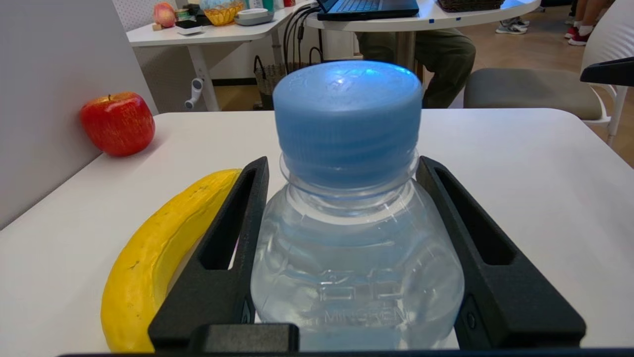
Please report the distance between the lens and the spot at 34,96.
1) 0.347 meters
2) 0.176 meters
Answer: 1
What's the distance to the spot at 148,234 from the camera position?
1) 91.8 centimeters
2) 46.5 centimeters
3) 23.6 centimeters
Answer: 3
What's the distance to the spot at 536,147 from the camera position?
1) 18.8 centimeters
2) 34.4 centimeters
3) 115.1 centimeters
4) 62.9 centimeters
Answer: 2
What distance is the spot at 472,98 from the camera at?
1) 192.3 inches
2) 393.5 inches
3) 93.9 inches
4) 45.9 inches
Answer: 4
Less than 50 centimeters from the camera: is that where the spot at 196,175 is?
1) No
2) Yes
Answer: 2
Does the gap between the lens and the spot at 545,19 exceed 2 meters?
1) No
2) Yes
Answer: 2
